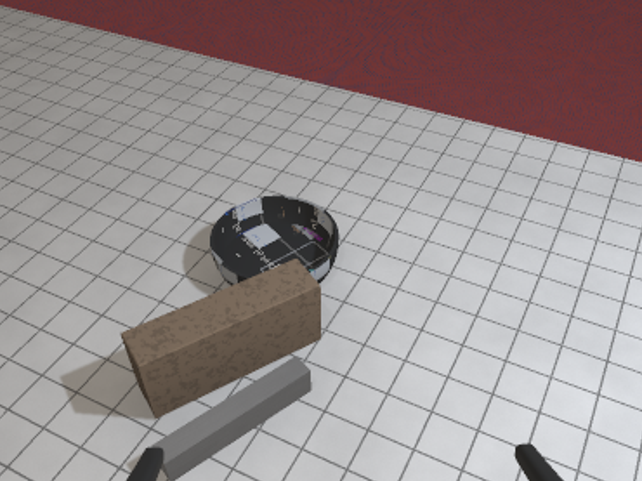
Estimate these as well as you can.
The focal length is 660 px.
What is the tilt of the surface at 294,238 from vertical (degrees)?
90 degrees
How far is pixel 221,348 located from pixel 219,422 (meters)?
0.04 m
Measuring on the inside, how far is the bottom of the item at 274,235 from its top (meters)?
0.02 m
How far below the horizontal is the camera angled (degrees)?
42 degrees
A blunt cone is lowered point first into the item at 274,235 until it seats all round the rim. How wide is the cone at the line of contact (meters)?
0.08 m
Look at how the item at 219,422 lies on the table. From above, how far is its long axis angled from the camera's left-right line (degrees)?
39 degrees
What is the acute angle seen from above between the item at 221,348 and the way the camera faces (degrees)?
59 degrees
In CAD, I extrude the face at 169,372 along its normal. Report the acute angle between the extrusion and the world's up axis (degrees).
90 degrees
